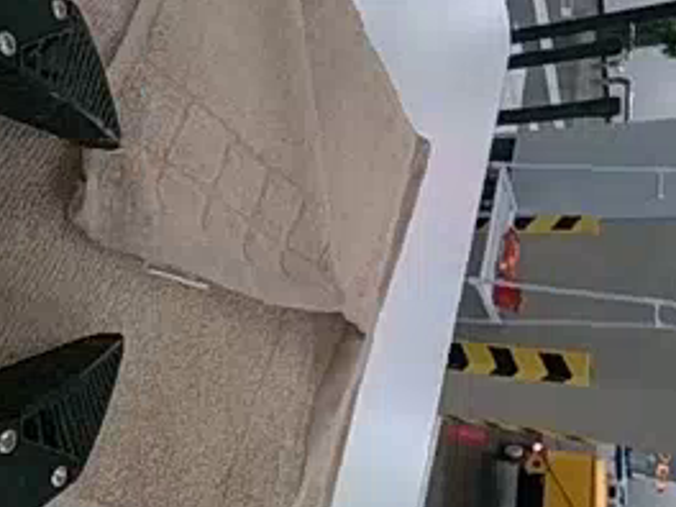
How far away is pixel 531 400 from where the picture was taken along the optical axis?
2357 mm

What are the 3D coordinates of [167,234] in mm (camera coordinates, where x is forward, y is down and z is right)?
(218, -8, -68)

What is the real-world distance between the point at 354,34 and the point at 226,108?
159 millimetres

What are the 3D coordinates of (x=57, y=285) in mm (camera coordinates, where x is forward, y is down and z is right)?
(187, 11, -96)

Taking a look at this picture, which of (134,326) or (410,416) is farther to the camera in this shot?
(410,416)

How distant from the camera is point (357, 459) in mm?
406

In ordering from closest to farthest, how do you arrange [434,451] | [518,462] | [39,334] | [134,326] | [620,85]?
[39,334], [134,326], [434,451], [518,462], [620,85]

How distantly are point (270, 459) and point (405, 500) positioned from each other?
0.755 ft

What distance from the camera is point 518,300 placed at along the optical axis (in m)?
2.059

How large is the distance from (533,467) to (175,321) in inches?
179.94

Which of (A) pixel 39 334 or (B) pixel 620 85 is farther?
(B) pixel 620 85

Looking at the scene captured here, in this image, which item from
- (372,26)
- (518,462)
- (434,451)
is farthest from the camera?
(518,462)

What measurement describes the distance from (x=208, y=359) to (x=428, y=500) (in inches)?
123.03

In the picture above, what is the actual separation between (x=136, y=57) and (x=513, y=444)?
487.0 centimetres

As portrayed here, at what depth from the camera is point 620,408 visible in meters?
2.152

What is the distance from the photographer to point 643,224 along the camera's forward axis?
2.237m

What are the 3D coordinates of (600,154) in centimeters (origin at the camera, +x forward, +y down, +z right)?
(245.1, -43.4, 115.0)

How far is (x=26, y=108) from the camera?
0.521ft

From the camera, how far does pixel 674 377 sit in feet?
6.168

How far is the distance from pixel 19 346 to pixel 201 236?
8.5 centimetres

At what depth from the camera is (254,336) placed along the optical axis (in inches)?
11.00

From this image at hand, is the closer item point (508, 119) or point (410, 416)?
point (410, 416)

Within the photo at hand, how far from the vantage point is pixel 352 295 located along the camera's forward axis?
1.211ft
